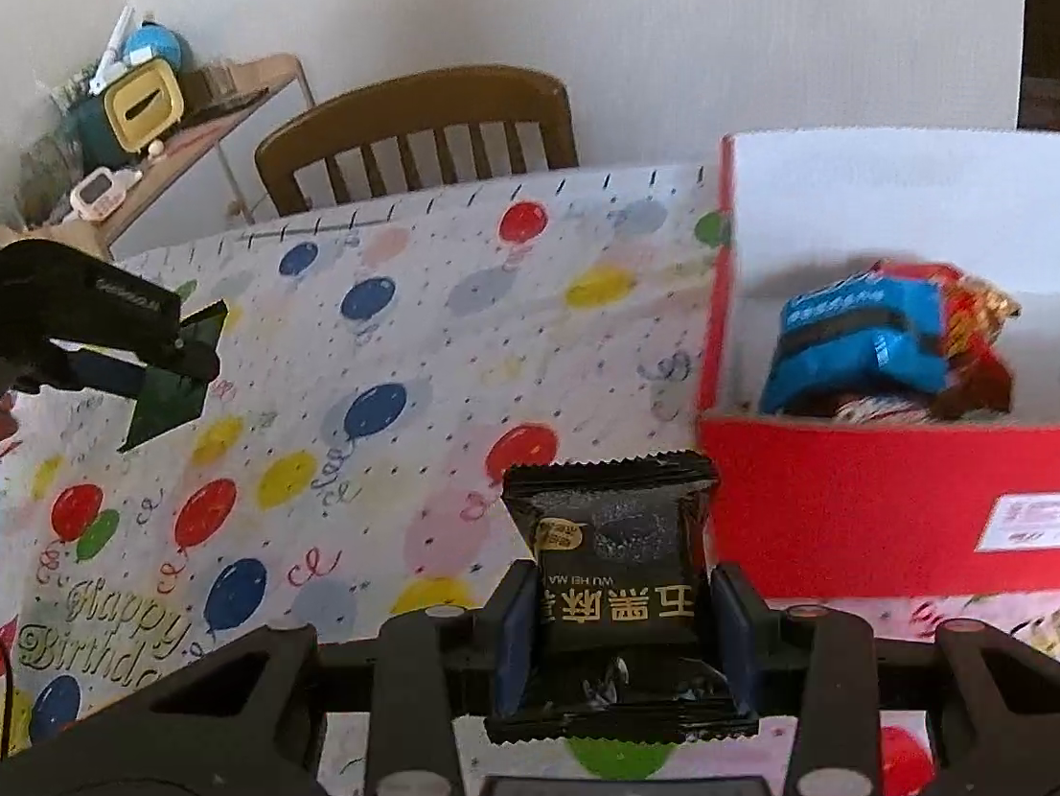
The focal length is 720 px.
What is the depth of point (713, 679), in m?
0.12
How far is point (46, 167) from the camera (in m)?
0.79
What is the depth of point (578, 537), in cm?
13.4
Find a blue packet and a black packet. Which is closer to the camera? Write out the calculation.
Blue packet: pixel (869, 332), depth ≈ 27.0 cm
Black packet: pixel (624, 647), depth ≈ 12.3 cm
Compare the depths: 12.3 < 27.0
Answer: black packet
